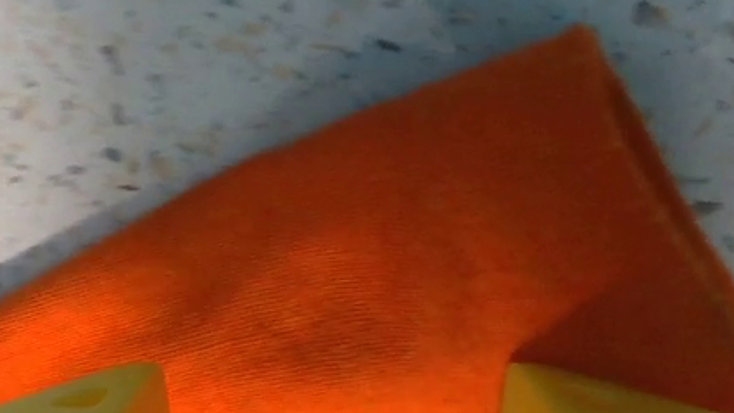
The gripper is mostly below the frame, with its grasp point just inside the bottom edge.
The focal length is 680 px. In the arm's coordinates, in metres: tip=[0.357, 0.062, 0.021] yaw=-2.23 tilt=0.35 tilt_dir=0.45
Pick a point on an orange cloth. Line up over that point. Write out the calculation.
Orange cloth: at (334, 301)
Going straight down, the gripper lands at: (347, 369)
Gap right in the image: about -0.002 m
Gap up in the image: about 0.011 m
Image right, in the arm's axes = (cos(yaw), sin(yaw)) = (cos(-2.23), sin(-2.23)) = (-0.612, -0.790)
Image up, in the arm's axes = (-sin(yaw), cos(yaw)) = (0.790, -0.612)
Move = gap right * image right + gap up * image up = -0.002 * (-0.612, -0.790) + 0.011 * (0.790, -0.612) = (0.010, -0.005) m
Goal = tip + move = (0.357, 0.062) + (0.010, -0.005) = (0.367, 0.057) m
Length of the move = sqrt(0.010^2 + (-0.005)^2) = 0.011 m
Lined up before moving (within 0.02 m)? 0.011 < 0.02, so yes
